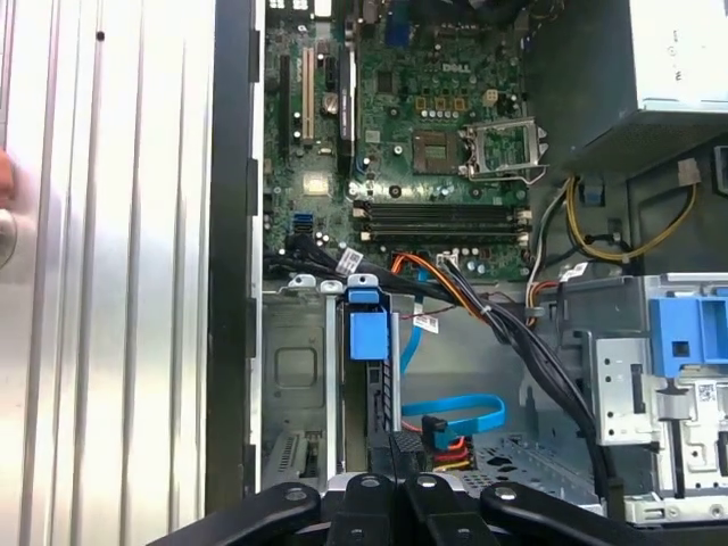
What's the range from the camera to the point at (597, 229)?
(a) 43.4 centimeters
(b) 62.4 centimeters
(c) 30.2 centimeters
a
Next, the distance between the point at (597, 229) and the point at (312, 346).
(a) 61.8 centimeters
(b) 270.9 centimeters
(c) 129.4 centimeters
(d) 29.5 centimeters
d
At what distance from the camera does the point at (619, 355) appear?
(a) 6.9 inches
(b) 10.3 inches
b
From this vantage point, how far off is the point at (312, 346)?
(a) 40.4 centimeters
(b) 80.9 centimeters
a
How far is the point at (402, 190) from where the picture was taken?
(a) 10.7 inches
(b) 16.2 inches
b
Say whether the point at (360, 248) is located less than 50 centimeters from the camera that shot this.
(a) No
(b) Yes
b
